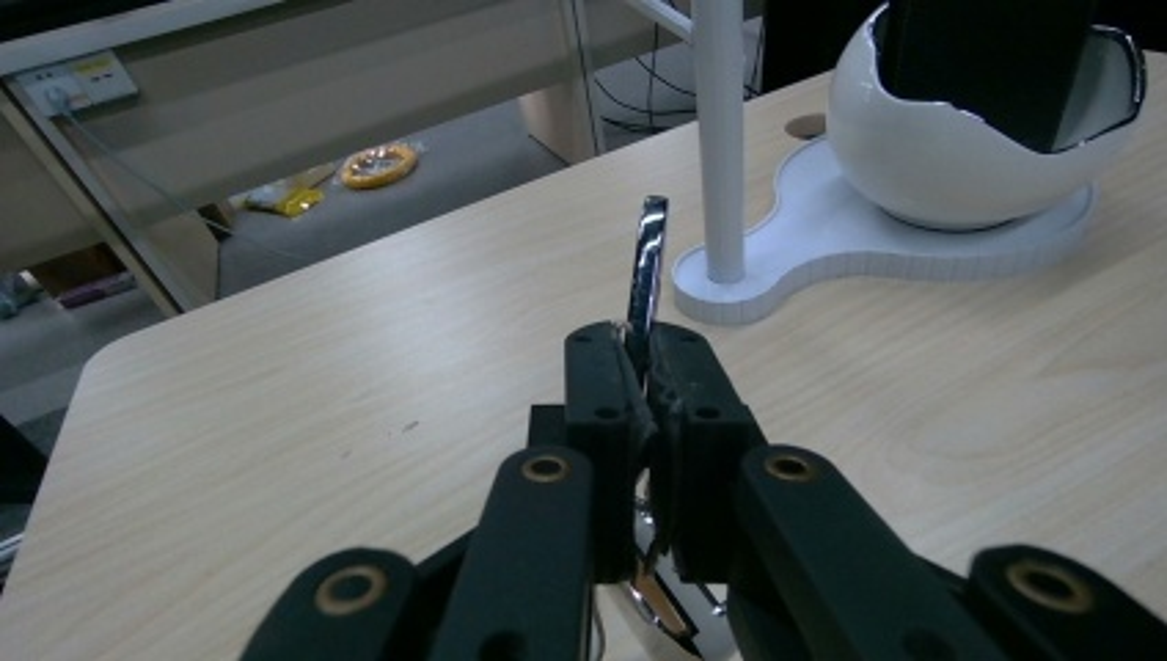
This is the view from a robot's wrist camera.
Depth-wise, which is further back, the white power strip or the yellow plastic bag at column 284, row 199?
The yellow plastic bag.
